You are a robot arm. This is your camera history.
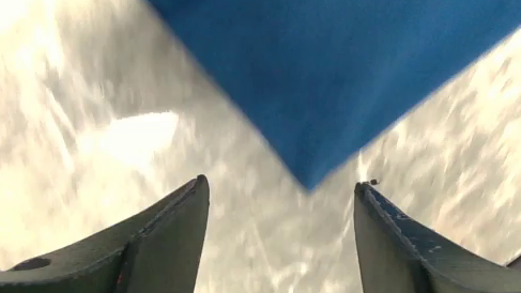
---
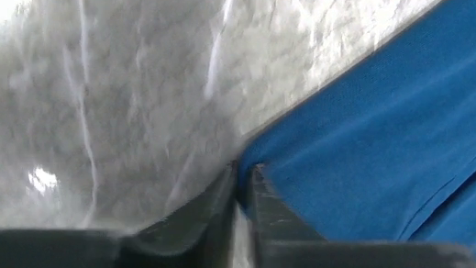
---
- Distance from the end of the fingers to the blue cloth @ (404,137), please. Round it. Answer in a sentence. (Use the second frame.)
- The gap between the jaw tips and the blue cloth @ (404,137) is about 9 centimetres.
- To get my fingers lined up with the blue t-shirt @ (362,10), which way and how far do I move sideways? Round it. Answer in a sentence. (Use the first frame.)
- With respect to the gripper tips, the lateral displacement of the blue t-shirt @ (362,10) is 3 centimetres to the right.
